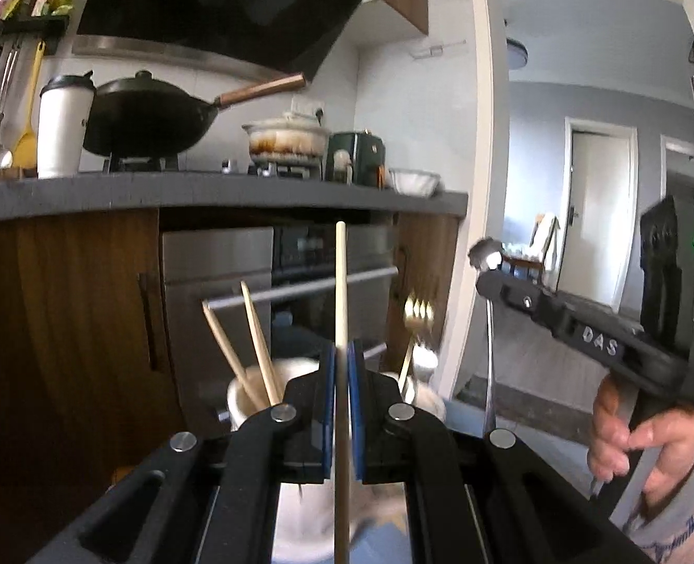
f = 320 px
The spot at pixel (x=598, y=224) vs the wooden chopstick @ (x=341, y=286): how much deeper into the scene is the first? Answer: ~265.1 centimetres
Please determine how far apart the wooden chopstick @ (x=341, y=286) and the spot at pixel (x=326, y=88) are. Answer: ~135.6 centimetres
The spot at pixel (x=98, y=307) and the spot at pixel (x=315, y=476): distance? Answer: ~42.7 centimetres
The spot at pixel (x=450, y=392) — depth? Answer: ~125.9 centimetres
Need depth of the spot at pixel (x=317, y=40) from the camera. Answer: ~92.0 centimetres
